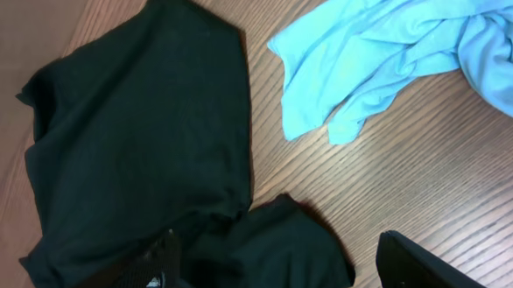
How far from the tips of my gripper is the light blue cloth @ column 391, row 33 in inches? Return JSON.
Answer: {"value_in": 9.1}
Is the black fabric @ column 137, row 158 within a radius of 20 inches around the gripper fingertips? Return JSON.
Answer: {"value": true}
